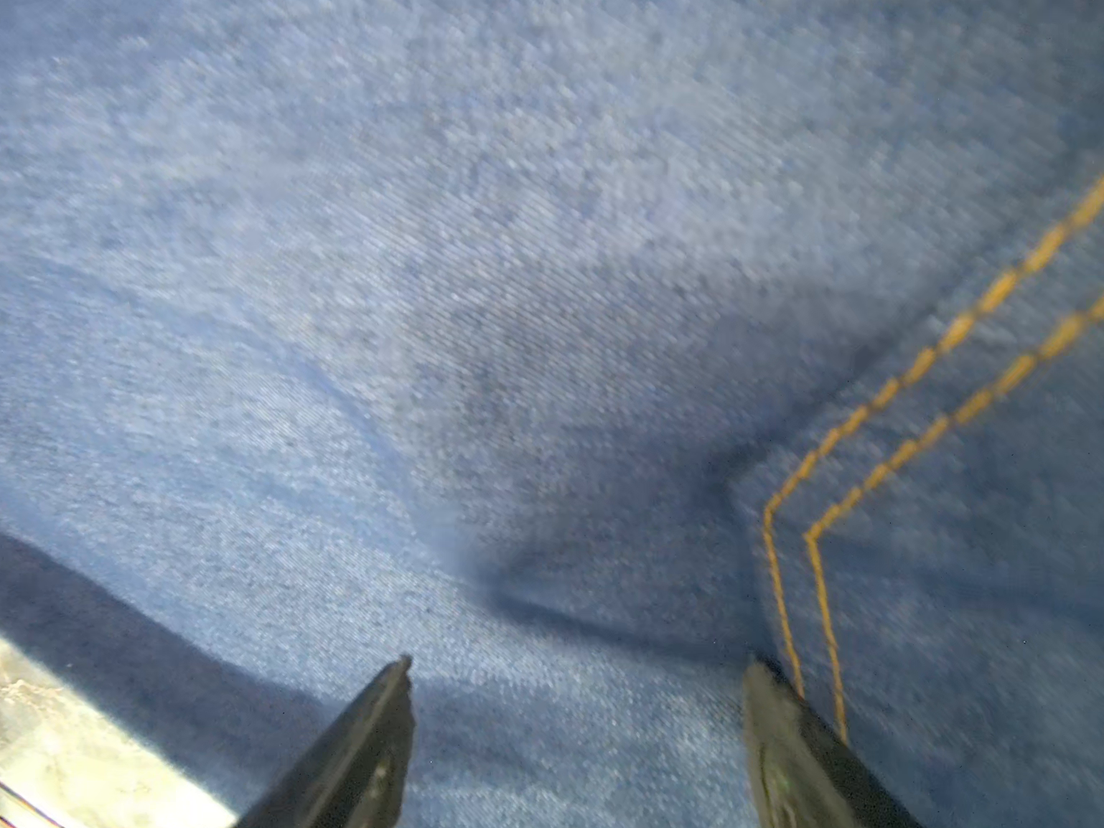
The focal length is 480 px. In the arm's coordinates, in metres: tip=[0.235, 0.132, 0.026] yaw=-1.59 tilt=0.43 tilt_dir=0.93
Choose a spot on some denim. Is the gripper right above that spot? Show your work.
Denim: pixel (385, 318)
Going straight down, the gripper lands at: (588, 649)
Gap right in the picture: about -0.030 m
Gap up in the picture: about 0.067 m
Picture right, in the arm's axes = (cos(yaw), sin(yaw)) = (cos(-1.59), sin(-1.59)) = (-0.019, -1.000)
Picture up, in the arm's axes = (-sin(yaw), cos(yaw)) = (1.000, -0.019)
Move = gap right * picture right + gap up * picture up = -0.030 * (-0.019, -1.000) + 0.067 * (1.000, -0.019) = (0.068, 0.029) m
Goal = tip + move = (0.235, 0.132) + (0.068, 0.029) = (0.303, 0.161) m
Distance to move = sqrt(0.068^2 + 0.029^2) = 0.074 m
Lined up (within 0.02 m)? 0.074 >= 0.02, so no
